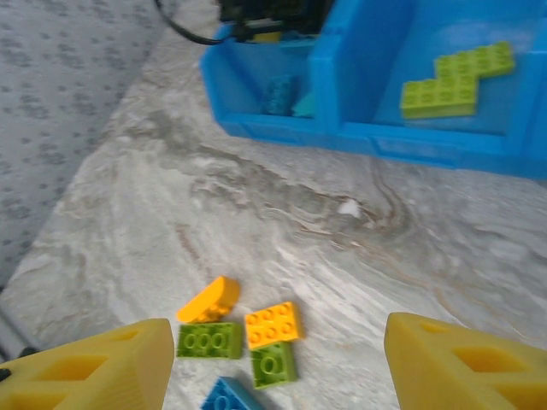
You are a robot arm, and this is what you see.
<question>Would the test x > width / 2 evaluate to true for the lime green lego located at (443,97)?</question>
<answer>yes</answer>
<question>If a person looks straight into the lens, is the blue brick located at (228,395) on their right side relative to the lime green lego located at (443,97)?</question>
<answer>yes</answer>
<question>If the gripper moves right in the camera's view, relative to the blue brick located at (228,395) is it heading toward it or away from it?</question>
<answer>away from it</answer>
